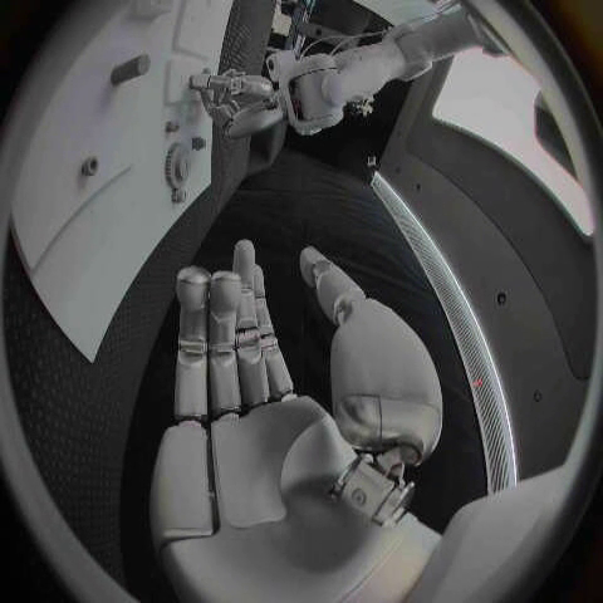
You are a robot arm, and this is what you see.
- If you stretched a string from pixel 372,205 straight to pixel 190,143, how long would it be?
- 1874 millimeters
- What's the z-distance of pixel 190,143 from the camera?
- 210 millimeters
- Report the depth value at pixel 351,255.
- 1081 millimeters
- Work out whether pixel 439,219 or pixel 372,205 is the more distant one.
- Pixel 372,205
- If you measured from the camera, would pixel 184,132 or pixel 266,160 be closer?
- Pixel 184,132
- Quick one: depth of pixel 157,251?
- 219 millimeters
- Say how far pixel 184,132 is from pixel 439,219.
- 1756 millimeters
